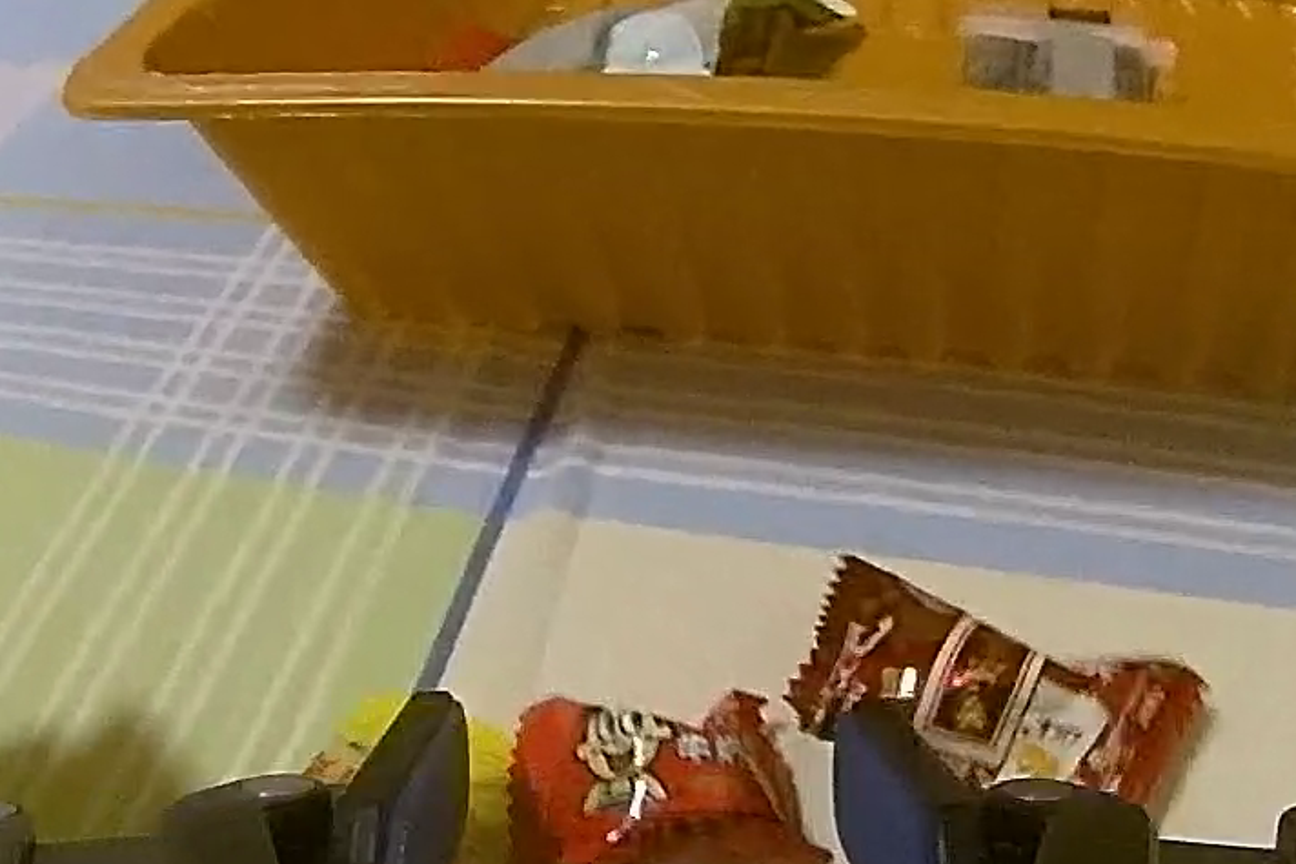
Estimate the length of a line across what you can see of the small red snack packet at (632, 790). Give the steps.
Real span ≈ 3.5 cm
Endpoints: (509, 796), (791, 784)
Span in pixels = √((791 − 509)² + (796 − 784)²) = 282 px
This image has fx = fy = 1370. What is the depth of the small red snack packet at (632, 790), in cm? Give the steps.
Distance = focal length × real span ÷ span in pixels = 1370 × 3.5 ÷ 282 = 17.0 cm
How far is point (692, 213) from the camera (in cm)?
21.2
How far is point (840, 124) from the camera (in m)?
0.179
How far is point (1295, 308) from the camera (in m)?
0.199
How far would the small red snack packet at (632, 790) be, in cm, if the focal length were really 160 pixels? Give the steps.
Distance = focal length × real span ÷ span in pixels = 160 × 3.5 ÷ 282 = 2.0 cm
